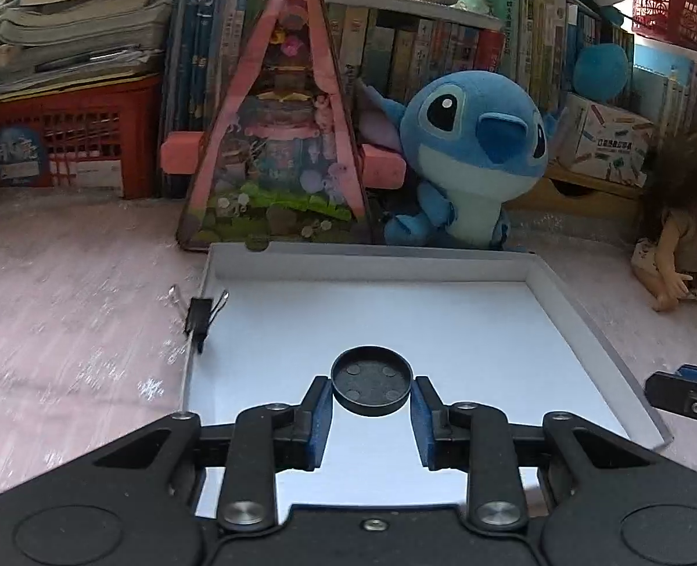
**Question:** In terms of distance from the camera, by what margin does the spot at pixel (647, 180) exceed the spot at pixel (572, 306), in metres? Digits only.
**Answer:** 0.128

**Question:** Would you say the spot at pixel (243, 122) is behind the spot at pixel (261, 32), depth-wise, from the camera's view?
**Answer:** yep

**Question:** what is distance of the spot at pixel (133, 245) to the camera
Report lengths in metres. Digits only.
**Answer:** 0.368

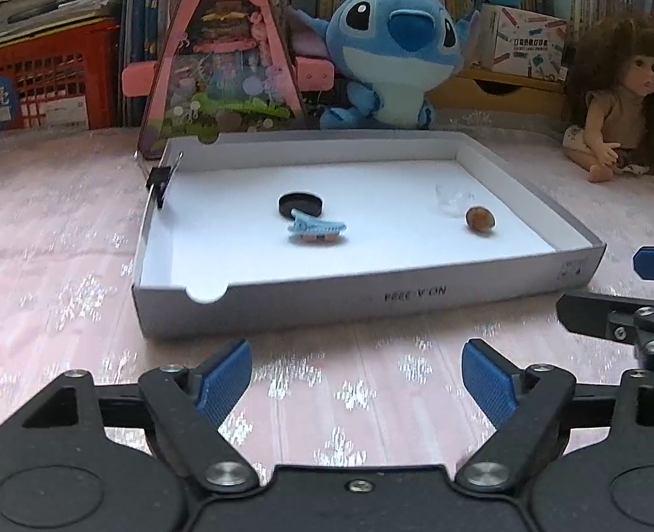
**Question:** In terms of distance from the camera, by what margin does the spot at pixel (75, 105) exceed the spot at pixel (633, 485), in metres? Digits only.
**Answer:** 0.406

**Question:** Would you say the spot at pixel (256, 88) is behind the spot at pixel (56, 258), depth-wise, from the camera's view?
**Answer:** yep

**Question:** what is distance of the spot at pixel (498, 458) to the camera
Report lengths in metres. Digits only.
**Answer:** 0.063

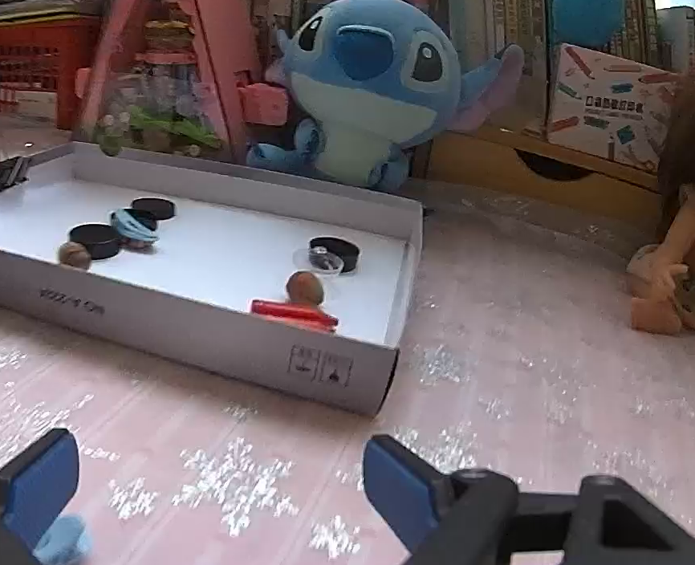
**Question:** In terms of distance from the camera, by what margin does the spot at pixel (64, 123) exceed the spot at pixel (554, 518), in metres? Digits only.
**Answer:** 0.530

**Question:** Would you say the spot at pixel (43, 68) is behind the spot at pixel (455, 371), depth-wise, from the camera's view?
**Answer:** yep

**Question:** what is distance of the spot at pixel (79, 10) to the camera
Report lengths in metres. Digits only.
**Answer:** 0.560

